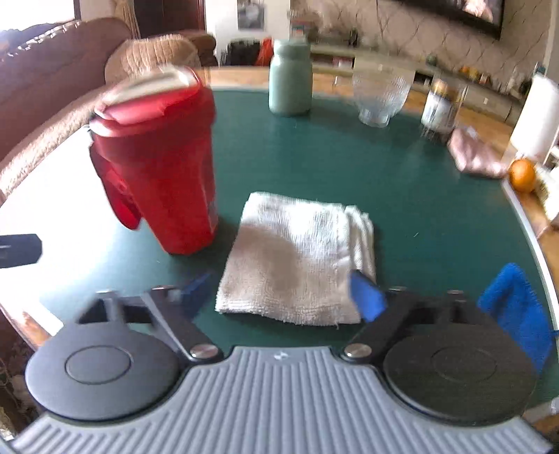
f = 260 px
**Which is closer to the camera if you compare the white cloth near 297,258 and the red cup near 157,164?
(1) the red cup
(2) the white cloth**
1

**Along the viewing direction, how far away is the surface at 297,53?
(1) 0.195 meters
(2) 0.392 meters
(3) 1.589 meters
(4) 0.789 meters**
2

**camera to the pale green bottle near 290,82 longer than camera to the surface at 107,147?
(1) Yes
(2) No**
1

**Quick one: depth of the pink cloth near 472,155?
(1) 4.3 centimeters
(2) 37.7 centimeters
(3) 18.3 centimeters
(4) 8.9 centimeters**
2

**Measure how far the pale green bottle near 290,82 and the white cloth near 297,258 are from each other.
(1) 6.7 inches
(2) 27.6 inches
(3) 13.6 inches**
3

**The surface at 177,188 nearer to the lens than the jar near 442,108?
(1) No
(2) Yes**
2

